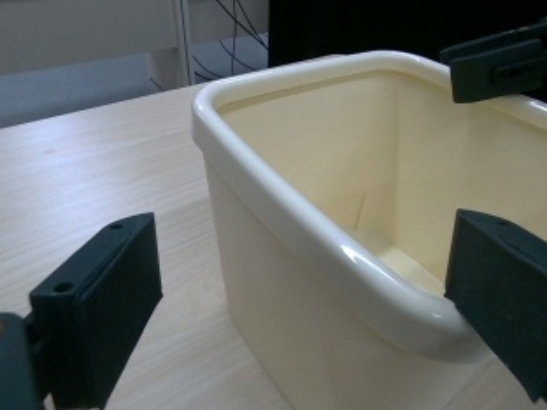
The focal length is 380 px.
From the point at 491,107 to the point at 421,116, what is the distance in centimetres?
4.4

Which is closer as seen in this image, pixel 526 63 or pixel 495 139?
pixel 526 63

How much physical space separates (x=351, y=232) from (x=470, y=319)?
233mm

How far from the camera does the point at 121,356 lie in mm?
76

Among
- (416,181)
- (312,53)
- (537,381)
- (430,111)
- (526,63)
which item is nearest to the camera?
(537,381)

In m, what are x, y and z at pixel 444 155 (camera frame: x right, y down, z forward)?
(0.109, -0.032, 0.243)

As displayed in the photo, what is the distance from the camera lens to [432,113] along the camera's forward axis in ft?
0.785

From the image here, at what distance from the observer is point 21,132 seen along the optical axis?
441mm

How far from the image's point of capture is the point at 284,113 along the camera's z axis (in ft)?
0.714

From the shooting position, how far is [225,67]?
227.3 centimetres

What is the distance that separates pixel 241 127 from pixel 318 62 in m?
0.062

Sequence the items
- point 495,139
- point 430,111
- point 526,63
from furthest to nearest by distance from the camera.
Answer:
point 430,111
point 495,139
point 526,63

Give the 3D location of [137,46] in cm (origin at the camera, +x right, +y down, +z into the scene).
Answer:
(-57.3, -67.0, 159.8)

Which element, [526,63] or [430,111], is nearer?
[526,63]

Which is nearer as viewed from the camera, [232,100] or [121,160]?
[232,100]

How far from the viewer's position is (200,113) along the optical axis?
17.0 centimetres

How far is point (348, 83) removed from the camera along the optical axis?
235 millimetres

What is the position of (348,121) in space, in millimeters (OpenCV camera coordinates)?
(49, -55, 251)

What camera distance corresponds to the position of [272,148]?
0.224 meters

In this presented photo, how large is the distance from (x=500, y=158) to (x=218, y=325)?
200 mm

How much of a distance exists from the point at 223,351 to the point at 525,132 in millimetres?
213

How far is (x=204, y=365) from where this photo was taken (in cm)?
23.2
